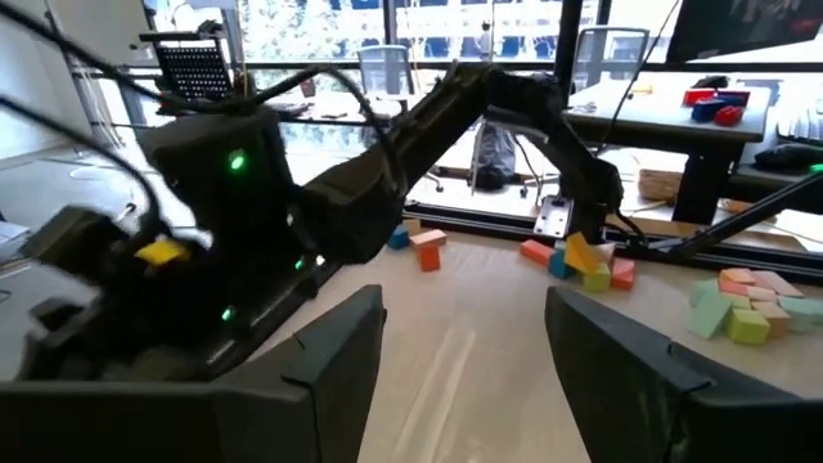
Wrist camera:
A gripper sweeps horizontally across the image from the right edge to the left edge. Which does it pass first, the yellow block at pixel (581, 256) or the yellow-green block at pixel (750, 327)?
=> The yellow-green block.
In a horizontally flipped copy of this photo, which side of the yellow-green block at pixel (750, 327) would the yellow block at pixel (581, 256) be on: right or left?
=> Right.
